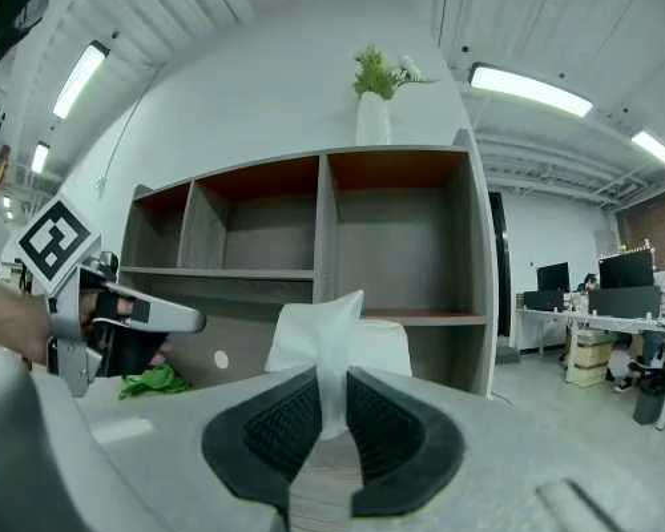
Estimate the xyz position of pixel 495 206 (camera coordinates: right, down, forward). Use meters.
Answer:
(2.717, -1.013, 2.725)

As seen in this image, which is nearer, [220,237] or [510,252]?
[220,237]

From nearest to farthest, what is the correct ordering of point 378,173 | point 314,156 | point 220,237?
point 314,156
point 378,173
point 220,237

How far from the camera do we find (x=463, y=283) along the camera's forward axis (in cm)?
31.8

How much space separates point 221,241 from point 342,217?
0.316 meters

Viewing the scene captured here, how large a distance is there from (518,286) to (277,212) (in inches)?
144.36

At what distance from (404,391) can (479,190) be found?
1.046 feet

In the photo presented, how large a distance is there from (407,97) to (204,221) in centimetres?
62.7

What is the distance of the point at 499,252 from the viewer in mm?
2659

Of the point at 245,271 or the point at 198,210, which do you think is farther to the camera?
the point at 198,210

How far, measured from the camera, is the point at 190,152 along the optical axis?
596mm

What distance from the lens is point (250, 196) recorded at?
0.476m

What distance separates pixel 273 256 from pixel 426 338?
379 mm

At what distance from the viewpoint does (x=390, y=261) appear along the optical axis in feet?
1.310

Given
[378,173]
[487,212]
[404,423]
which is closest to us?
[404,423]

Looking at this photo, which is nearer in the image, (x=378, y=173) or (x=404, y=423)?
(x=404, y=423)

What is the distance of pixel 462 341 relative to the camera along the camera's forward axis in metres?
0.311

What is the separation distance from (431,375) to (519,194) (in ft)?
13.078

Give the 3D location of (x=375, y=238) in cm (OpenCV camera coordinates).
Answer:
(9.0, -5.7, 41.2)

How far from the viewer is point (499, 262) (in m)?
2.650

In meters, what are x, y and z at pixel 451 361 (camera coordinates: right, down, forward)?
(0.237, 0.190, 0.341)

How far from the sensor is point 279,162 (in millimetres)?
344

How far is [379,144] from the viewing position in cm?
33.5
